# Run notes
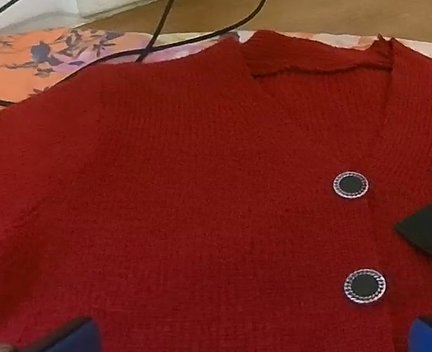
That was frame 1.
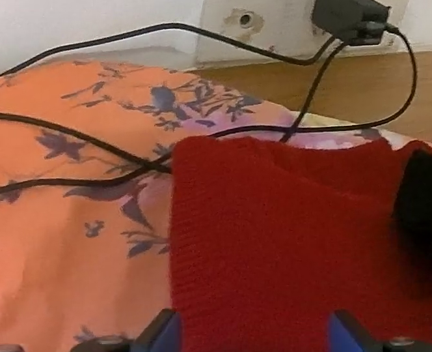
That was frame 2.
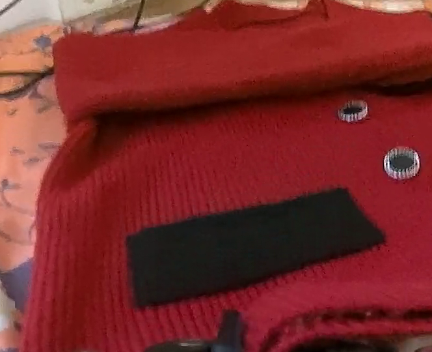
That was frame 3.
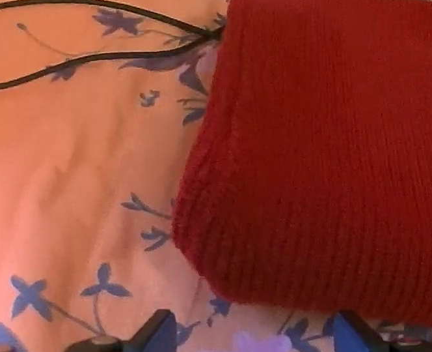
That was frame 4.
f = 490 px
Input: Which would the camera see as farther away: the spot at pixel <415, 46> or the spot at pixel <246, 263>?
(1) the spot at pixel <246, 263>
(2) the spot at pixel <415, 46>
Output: 2
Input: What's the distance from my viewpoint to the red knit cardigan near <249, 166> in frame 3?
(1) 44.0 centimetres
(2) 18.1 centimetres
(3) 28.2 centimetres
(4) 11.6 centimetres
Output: 3
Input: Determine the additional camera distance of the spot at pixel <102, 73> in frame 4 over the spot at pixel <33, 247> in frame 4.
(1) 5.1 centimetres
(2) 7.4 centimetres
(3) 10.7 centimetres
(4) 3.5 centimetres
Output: 2
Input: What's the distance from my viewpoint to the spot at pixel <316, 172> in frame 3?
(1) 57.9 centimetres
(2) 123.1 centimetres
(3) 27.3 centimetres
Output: 3
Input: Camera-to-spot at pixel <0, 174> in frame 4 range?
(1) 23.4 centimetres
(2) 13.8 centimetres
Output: 1
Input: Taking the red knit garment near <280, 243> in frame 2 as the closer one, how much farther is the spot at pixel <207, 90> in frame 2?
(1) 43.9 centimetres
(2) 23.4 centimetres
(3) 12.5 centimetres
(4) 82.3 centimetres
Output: 3
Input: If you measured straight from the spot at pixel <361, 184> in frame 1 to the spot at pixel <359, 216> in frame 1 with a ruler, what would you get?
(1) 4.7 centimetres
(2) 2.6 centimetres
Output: 2
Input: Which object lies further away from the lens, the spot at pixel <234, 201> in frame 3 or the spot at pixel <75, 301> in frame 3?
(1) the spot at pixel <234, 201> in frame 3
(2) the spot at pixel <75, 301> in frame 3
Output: 1
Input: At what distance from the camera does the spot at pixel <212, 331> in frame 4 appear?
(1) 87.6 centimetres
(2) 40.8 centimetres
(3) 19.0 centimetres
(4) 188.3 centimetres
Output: 3
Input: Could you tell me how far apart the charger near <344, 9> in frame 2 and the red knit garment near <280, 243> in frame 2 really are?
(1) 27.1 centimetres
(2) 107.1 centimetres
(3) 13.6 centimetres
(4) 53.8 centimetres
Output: 1
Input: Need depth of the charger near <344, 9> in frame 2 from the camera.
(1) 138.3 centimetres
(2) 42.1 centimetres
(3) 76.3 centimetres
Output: 2
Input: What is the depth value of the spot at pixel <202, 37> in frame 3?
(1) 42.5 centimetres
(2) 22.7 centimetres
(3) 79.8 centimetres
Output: 1
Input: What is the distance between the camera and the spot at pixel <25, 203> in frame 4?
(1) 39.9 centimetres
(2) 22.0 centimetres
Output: 2
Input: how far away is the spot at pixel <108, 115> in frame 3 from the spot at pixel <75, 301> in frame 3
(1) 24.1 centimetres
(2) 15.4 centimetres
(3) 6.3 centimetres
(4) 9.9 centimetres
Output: 2
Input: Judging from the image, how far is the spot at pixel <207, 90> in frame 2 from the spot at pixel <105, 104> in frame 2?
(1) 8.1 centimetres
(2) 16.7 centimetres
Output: 1
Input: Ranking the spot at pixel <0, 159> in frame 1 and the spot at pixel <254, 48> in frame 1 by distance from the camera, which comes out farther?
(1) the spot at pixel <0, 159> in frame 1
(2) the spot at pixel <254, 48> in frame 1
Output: 2
